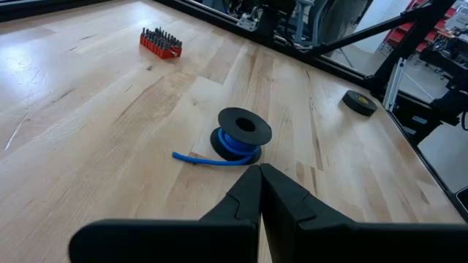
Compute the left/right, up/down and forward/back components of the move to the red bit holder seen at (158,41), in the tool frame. 0.143 m left, then 0.066 m up, then 0.336 m forward
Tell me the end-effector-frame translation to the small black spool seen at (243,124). 0.001 m left, then 0.034 m down, then 0.181 m forward
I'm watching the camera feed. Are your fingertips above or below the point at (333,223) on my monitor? above
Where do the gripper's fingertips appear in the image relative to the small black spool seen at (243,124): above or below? below
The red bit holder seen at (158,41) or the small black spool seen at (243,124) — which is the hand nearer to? the small black spool
